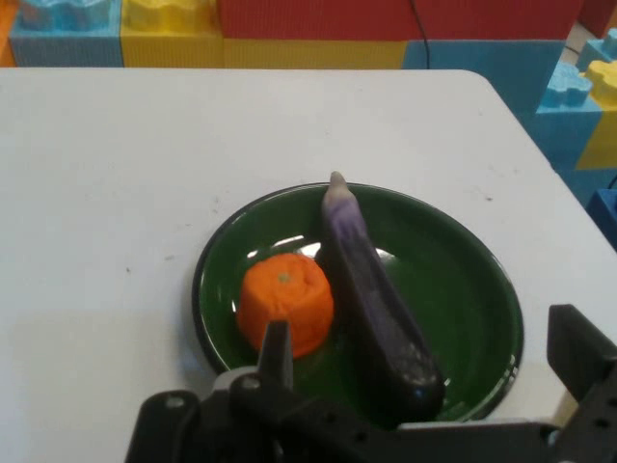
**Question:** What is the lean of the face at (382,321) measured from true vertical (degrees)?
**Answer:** 85

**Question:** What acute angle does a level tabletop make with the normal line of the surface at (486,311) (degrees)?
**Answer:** 36

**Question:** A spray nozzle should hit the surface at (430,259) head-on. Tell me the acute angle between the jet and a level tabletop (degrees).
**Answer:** 51

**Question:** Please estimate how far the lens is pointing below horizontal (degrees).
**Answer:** 45

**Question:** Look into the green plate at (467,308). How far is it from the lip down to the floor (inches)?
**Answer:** 1.1

